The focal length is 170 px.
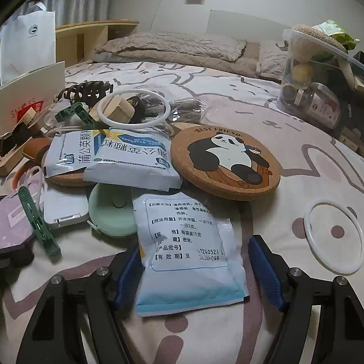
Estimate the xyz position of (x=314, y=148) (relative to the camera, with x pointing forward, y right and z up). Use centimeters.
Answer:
(21.5, 20.9, 5.8)

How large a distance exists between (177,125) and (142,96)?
0.073 meters

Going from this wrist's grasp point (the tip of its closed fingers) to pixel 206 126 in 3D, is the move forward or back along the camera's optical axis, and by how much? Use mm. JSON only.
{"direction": "forward", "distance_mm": 42}

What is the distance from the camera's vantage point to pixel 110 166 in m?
0.106

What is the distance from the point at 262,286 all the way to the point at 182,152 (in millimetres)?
104

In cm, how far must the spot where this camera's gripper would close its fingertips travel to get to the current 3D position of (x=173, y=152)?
6.9

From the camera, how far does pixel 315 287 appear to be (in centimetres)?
5.0

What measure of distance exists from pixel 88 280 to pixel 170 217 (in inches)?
2.25

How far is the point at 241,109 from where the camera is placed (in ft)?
0.951

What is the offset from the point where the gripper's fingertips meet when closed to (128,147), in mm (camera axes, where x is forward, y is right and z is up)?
(3, -56, 71)

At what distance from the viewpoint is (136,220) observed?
95 mm

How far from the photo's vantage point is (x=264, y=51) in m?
0.632

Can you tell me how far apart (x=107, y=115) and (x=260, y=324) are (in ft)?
0.692

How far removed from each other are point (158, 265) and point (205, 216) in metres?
0.043

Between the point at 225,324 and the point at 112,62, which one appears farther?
the point at 112,62

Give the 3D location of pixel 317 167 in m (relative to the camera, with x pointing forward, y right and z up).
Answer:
(0.175, 0.175, 0.022)

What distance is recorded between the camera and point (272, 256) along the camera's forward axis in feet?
0.253

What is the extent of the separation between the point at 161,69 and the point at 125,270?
62.2 centimetres

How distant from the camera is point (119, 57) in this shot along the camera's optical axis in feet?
2.342

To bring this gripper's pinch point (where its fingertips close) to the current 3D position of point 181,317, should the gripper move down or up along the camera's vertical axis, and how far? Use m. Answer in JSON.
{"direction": "down", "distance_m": 0.024}

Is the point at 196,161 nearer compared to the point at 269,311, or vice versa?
the point at 269,311

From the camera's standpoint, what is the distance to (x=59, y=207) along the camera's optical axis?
104 mm

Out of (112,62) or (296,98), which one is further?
(112,62)

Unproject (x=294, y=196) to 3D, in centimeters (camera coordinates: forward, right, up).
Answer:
(13.5, 10.4, -1.2)

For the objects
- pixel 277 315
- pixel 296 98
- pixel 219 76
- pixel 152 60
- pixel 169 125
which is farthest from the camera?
pixel 152 60

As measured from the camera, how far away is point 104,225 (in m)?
0.097

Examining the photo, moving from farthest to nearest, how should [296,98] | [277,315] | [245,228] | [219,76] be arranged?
1. [219,76]
2. [296,98]
3. [245,228]
4. [277,315]
